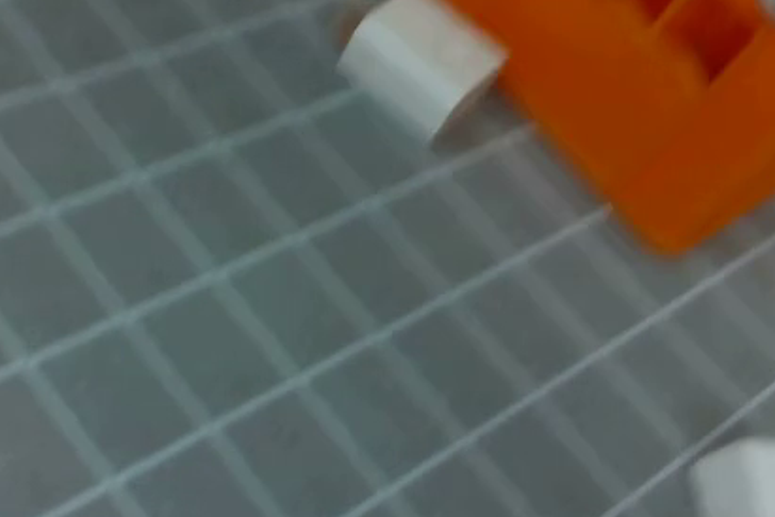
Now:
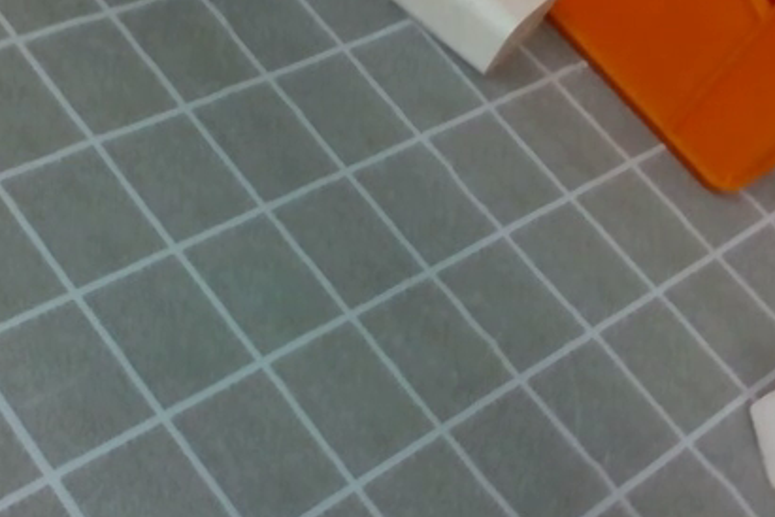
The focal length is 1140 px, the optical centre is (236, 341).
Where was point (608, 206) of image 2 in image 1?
[556, 265]
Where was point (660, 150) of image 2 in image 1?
[608, 210]
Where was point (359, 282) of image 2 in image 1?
[308, 345]
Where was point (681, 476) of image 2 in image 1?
out of view
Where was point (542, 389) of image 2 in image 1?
[487, 449]
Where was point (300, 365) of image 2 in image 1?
[250, 428]
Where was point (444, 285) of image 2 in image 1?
[392, 347]
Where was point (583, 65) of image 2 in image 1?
[534, 125]
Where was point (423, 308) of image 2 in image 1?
[371, 370]
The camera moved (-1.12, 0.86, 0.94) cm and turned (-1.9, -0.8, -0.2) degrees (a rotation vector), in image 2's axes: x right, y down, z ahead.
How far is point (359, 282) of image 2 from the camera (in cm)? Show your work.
Same point in image 1: (308, 345)
Lens distortion: small
Corrected for the turn = (308, 345) rotated by (1.9, 0.8, 0.2) degrees = (324, 307)
Shift in x = 324 - 359 = -35 px
Pixels from centre = 324 - 236 = 88 px
Depth = (focal length * move right - pixels from centre * move ahead) / shift = (1140 * (-1.12) - 88 * 0.94) / (-35) = (-1276.8 - 82.72) / (-35) = -1359.52 / (-35) = 38.8 cm
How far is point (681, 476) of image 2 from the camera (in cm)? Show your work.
Same point in image 1: out of view, so can't triangulate
Estimated depth ~ 38.3 cm
